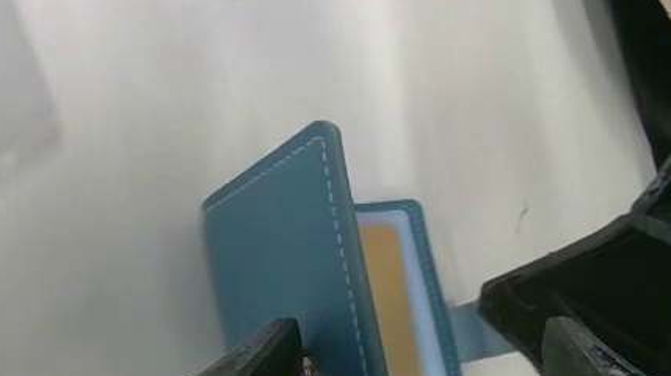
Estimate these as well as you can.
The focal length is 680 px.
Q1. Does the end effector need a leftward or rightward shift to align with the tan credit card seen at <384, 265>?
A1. left

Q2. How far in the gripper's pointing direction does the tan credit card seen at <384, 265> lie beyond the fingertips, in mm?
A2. 62 mm

